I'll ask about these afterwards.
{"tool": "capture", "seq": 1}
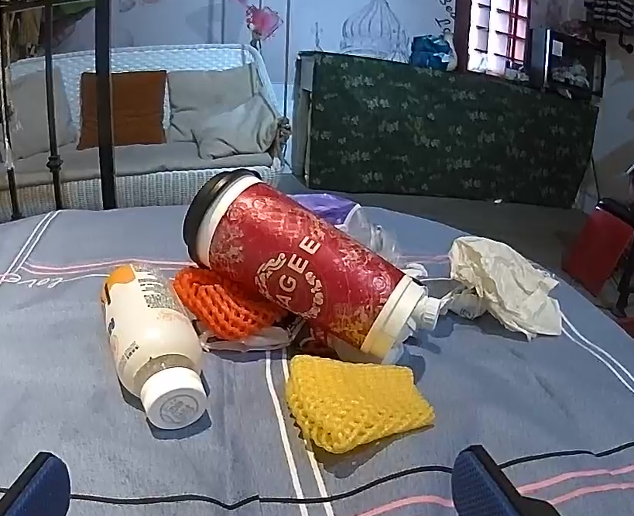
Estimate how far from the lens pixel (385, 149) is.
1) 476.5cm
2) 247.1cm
2

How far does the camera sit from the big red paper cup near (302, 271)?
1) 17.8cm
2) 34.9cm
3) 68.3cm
2

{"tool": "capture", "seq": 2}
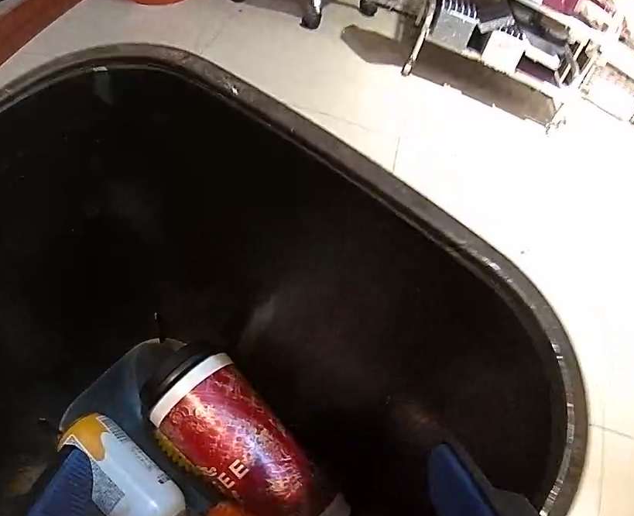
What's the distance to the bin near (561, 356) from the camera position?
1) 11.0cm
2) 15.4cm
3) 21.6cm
2

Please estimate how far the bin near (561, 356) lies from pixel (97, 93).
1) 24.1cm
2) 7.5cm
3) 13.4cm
1

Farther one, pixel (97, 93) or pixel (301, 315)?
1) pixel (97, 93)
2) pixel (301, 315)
2

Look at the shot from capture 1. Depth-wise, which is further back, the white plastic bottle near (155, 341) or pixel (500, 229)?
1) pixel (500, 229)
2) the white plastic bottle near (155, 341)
1

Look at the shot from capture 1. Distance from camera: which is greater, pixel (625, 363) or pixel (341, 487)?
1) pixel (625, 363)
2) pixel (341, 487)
1

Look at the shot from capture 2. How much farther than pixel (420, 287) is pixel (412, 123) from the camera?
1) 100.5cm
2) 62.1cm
1

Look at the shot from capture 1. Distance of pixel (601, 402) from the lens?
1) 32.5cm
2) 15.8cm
1

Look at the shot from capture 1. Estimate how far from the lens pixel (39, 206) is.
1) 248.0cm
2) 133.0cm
2

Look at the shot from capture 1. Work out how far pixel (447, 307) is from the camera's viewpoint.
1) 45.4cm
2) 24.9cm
1

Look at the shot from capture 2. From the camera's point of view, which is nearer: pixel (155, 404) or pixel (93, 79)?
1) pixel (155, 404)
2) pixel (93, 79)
2

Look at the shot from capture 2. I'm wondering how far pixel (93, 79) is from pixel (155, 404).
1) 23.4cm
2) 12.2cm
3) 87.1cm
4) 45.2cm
1

